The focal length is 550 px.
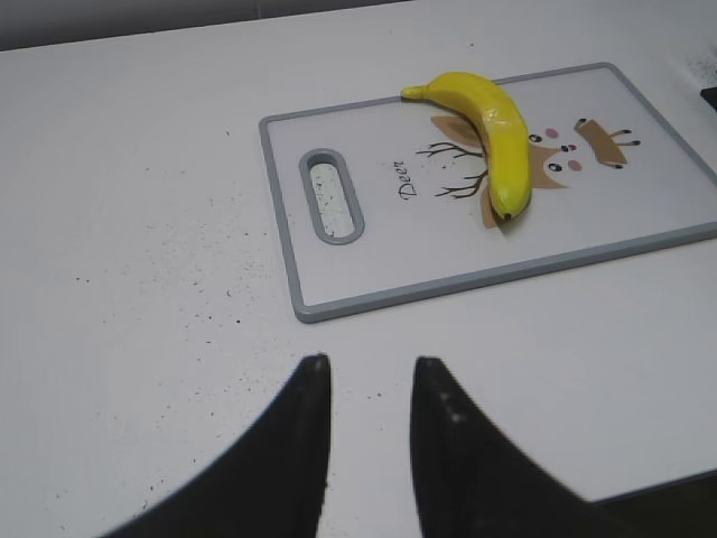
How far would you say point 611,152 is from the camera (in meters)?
0.493

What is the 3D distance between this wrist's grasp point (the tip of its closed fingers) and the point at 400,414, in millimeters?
246

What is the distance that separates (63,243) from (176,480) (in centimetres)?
22.2

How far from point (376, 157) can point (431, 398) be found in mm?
413

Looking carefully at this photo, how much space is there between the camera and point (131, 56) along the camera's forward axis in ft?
1.962

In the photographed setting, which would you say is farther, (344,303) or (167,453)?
(344,303)

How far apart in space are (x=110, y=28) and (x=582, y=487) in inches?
26.76

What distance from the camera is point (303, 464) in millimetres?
82

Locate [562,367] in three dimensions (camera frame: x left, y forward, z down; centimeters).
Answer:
(-13.5, 37.3, 7.7)

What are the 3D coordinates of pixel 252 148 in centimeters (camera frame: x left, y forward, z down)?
(10.1, 50.8, -9.6)

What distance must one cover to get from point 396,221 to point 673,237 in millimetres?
217

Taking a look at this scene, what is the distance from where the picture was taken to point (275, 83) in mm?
567

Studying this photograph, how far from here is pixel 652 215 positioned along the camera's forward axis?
1.470 feet

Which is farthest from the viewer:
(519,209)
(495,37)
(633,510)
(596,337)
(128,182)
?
(495,37)

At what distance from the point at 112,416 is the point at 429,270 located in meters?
0.239

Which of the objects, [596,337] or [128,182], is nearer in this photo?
[596,337]

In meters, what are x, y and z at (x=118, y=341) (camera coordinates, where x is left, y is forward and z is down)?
(0.171, 0.389, 0.062)

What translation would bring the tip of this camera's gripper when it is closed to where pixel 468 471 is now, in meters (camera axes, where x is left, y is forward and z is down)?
(-0.012, -0.044, -0.002)

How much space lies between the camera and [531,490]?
7.1 centimetres

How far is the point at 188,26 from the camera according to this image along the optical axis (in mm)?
676

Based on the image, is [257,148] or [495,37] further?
[495,37]

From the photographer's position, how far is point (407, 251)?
430 mm

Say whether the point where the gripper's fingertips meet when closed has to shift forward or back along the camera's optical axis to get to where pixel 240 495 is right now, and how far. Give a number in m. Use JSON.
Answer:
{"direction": "back", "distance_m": 0.051}

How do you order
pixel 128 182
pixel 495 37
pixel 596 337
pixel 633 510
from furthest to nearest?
pixel 495 37 → pixel 128 182 → pixel 596 337 → pixel 633 510

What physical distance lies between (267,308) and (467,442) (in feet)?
1.088

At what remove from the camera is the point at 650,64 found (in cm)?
57.7

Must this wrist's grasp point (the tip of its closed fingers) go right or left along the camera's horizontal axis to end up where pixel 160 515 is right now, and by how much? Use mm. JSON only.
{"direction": "left", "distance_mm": 26}
